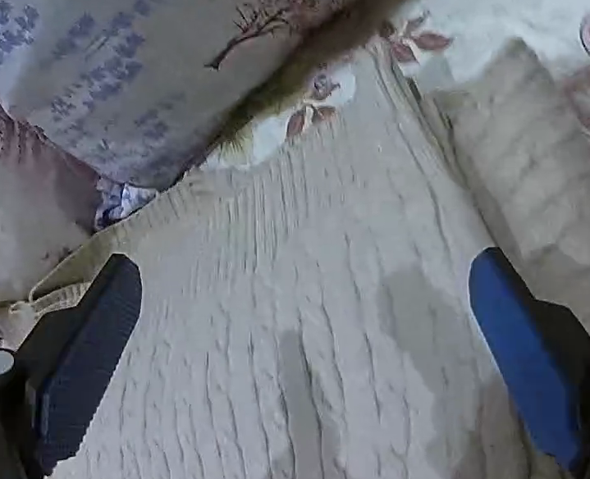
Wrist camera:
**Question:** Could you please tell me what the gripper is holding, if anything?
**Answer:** Nothing; its jaws are open.

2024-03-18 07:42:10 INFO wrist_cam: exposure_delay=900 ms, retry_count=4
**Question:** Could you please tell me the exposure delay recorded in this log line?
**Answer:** The recorded exposure delay is 900 ms.

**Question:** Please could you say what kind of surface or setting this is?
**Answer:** Floral-patterned fabric, probably a bed

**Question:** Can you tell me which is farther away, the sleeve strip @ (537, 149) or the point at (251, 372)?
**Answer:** the point at (251, 372)

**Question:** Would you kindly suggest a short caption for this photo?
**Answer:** Cream cable-knit sweater beneath an open gripper

